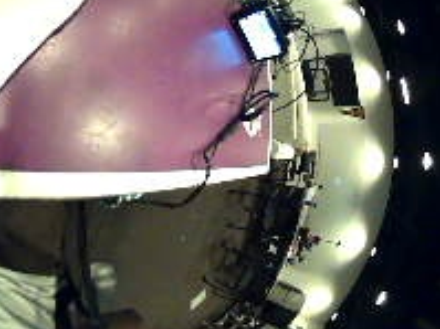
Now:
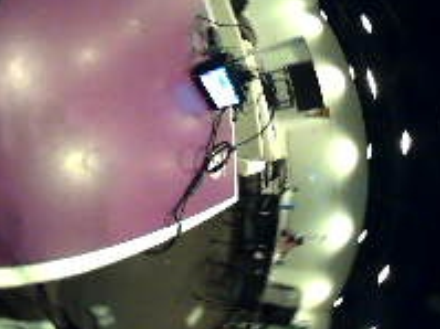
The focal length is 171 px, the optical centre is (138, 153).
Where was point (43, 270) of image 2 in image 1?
[37, 182]
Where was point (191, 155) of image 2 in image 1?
[225, 102]
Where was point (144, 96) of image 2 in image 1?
[178, 25]
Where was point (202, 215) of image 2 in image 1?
[230, 172]
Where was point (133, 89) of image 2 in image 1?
[166, 16]
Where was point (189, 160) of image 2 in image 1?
[223, 106]
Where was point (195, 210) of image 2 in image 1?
[225, 163]
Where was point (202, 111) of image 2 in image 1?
[239, 59]
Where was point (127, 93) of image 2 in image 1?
[159, 18]
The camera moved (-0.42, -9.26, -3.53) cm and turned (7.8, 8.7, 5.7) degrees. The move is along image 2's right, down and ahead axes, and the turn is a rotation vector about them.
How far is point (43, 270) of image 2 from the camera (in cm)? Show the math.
In image 1: (37, 182)
Lens distortion: too large to triangulate
Depth ~ 18.2 cm
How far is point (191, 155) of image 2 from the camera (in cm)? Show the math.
In image 1: (225, 102)
Lens distortion: too large to triangulate
Depth ~ 43.7 cm
